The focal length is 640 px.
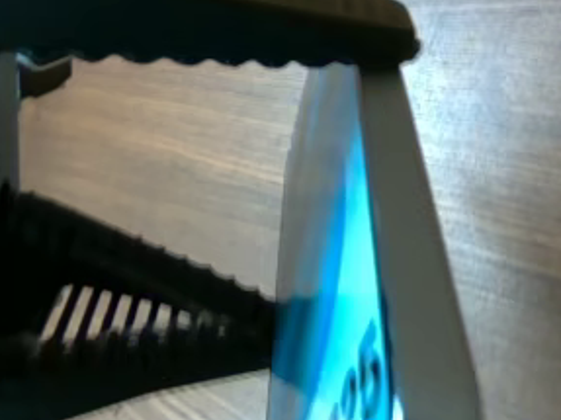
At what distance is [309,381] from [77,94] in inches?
18.22

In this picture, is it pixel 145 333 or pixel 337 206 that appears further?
pixel 145 333

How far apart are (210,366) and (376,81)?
0.238ft

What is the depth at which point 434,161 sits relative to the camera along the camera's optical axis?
28.2 centimetres

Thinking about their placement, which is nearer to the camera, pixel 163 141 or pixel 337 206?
pixel 337 206

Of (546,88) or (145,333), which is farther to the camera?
(546,88)

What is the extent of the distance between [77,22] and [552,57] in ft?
0.741

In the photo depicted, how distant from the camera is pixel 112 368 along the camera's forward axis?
0.414ft

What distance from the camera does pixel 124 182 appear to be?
0.442m

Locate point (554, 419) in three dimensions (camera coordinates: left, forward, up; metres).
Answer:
(-0.102, 0.233, -0.078)

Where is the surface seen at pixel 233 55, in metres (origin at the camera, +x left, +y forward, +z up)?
(0.006, 0.087, 0.021)

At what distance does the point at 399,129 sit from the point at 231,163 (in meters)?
0.291

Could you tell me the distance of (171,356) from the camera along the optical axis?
0.131 metres

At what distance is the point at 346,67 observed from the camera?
0.339 ft

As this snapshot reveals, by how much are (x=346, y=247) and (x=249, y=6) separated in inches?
1.34

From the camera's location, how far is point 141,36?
3.18 inches

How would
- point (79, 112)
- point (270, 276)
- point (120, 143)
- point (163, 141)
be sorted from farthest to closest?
point (79, 112), point (120, 143), point (163, 141), point (270, 276)

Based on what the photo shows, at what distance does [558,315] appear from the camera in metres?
0.237

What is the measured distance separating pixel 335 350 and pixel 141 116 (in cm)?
38.8

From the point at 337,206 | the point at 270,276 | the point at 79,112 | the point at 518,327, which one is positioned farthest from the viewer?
the point at 79,112

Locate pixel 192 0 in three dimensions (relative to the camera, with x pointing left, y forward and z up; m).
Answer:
(0.011, 0.080, 0.026)

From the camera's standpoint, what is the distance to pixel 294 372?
0.346ft

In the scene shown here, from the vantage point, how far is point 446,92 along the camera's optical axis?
0.284 metres
